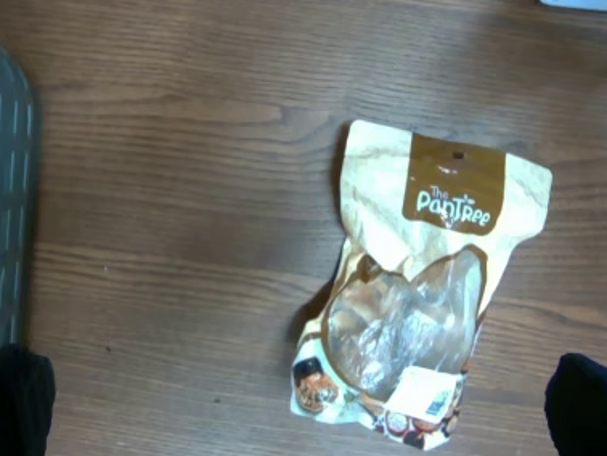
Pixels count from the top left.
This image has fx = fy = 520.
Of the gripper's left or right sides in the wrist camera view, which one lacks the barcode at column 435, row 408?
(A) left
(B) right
A
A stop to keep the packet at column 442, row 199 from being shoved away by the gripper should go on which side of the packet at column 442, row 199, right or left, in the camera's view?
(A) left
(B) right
B
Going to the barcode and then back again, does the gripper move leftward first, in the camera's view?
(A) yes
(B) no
B
